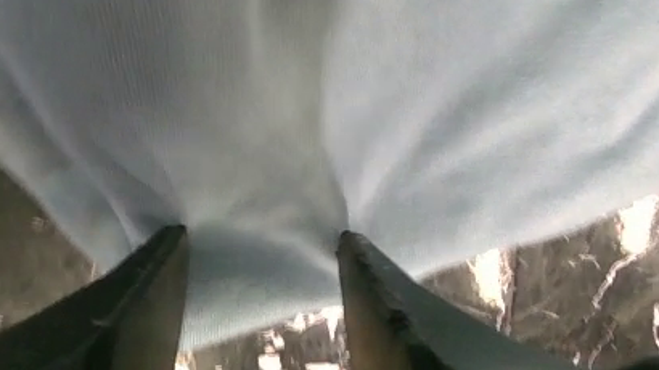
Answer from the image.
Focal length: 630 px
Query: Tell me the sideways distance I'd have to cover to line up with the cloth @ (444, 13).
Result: right 35 millimetres
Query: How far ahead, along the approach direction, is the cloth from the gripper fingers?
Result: 17 millimetres
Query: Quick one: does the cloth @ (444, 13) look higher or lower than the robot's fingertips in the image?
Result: higher
